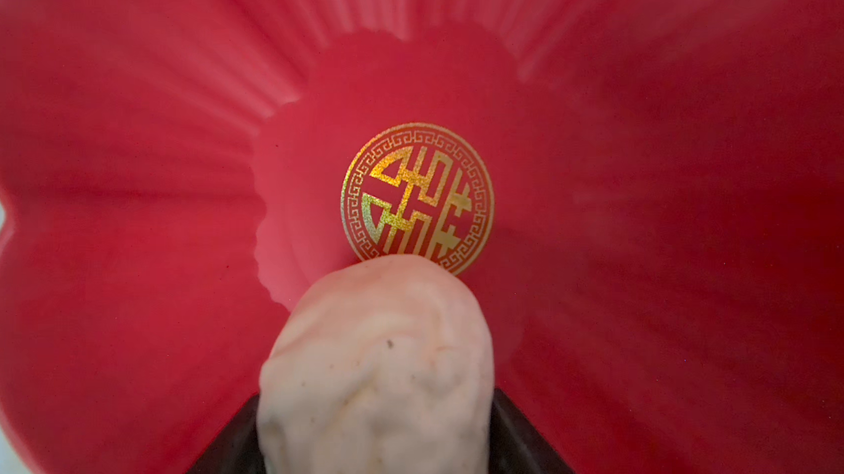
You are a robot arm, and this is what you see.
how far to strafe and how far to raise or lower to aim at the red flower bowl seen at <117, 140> Move the gripper 8.7 centimeters to the left and 6.1 centimeters up.
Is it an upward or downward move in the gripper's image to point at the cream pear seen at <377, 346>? Move up in the image.
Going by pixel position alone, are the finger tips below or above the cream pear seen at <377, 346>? The finger tips appear below the cream pear seen at <377, 346> in the picture.
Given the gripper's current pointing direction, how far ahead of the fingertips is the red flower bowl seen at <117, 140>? I'd say 4.7 centimeters.
